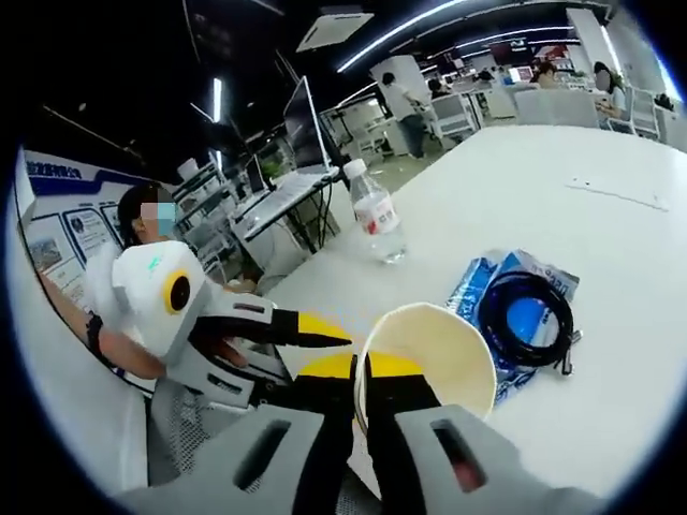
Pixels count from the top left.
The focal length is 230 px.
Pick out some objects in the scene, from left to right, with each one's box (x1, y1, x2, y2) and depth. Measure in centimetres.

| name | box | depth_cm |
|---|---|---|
| black computer monitor | [246, 157, 265, 193] | 134.6 |
| black computer monitor | [284, 77, 328, 170] | 53.6 |
| clear plastic bottle | [344, 159, 406, 263] | 32.3 |
| white office chair | [357, 134, 384, 165] | 443.5 |
| white office chair | [430, 93, 477, 145] | 225.8 |
| blue plastic packet | [447, 250, 580, 403] | 17.3 |
| black coiled cable | [478, 271, 573, 376] | 20.5 |

